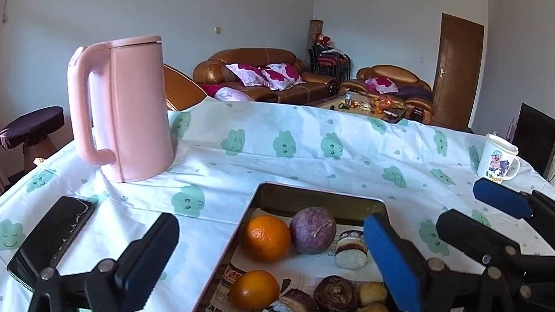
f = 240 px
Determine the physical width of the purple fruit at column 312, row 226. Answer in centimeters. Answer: 4.4
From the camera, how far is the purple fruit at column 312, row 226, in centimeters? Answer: 20.9
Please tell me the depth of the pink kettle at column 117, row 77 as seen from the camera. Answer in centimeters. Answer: 26.1
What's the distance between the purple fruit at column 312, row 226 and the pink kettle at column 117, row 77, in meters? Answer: 0.303
